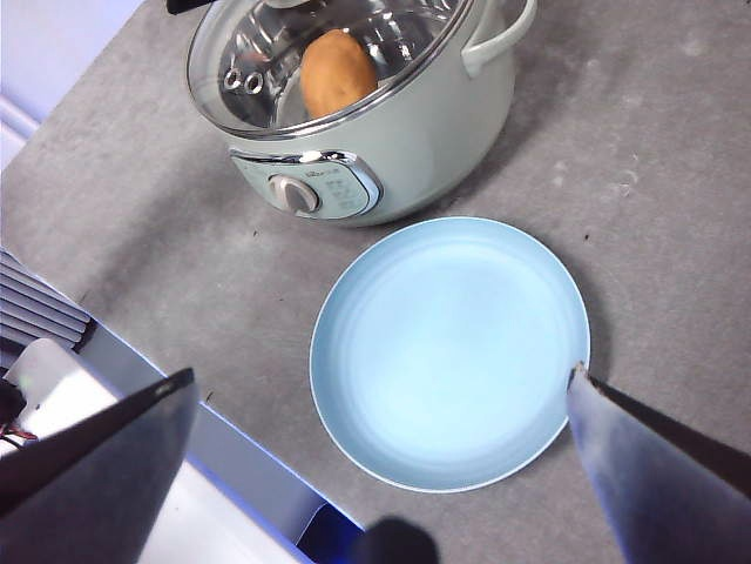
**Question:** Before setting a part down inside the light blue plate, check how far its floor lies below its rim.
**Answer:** 1.8 centimetres

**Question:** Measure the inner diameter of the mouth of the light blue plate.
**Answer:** 19.1 centimetres

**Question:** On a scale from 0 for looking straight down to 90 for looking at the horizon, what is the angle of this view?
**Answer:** 34°

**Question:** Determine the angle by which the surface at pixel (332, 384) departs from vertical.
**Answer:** 57°

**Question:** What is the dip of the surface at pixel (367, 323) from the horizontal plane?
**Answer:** 8°

